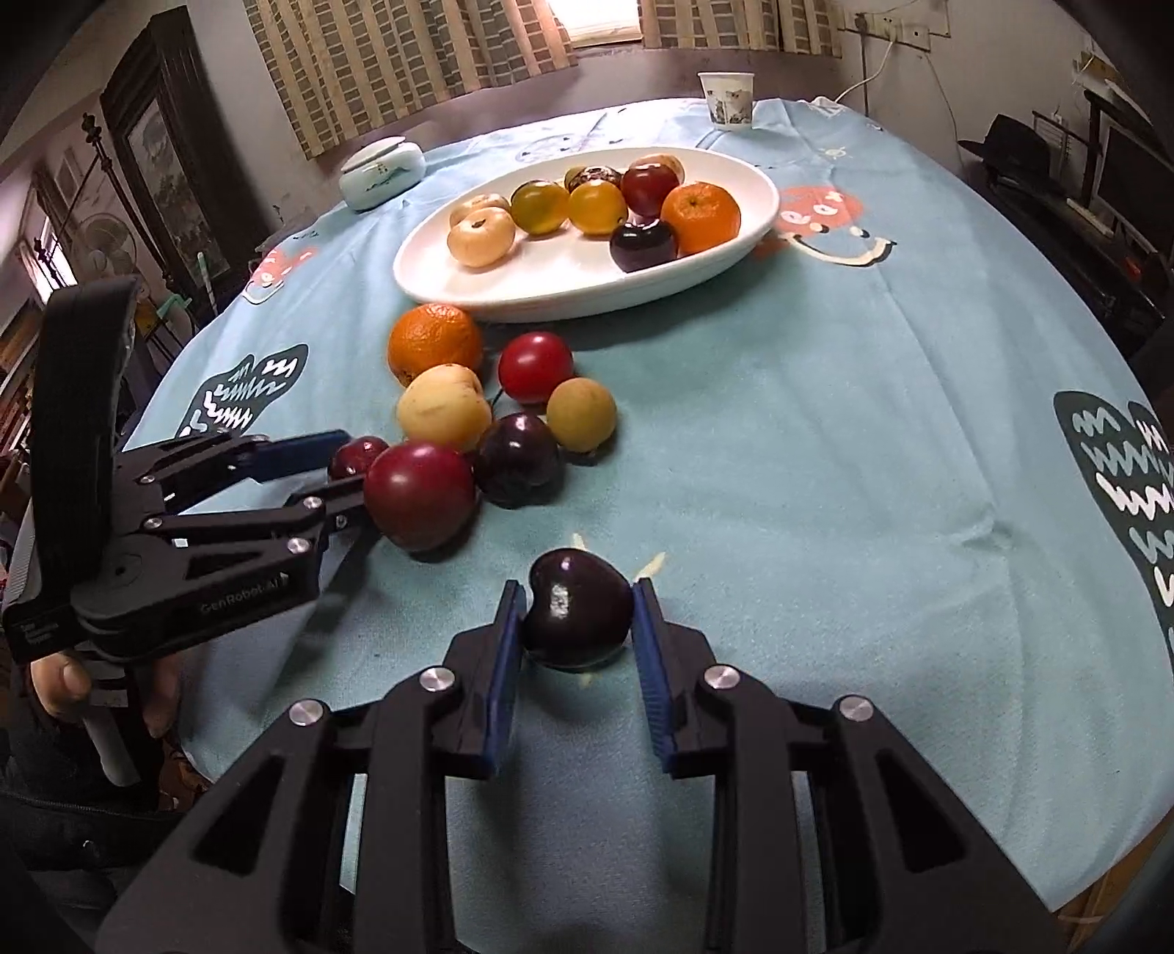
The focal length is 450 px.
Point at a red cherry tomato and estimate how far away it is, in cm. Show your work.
Location: (536, 362)
Edges: (505, 391), (561, 340)
Apparent size = √((561 − 505)² + (391 − 340)²) = 76 px
Real size ≈ 3.1 cm
Distance = focal length × real size ÷ apparent size = 450 × 3.1 ÷ 76 = 18.4 cm
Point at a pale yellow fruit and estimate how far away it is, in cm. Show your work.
Location: (580, 409)
Edges: (562, 384), (601, 443)
Apparent size = √((601 − 562)² + (443 − 384)²) = 71 px
Real size ≈ 2.6 cm
Distance = focal length × real size ÷ apparent size = 450 × 2.6 ÷ 71 = 16.5 cm
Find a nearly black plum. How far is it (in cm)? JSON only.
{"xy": [577, 624], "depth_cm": 10.8}
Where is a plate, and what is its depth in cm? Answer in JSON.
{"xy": [560, 276], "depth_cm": 24.5}
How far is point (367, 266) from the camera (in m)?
0.360
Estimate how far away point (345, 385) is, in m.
0.241
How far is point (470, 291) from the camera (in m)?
0.256
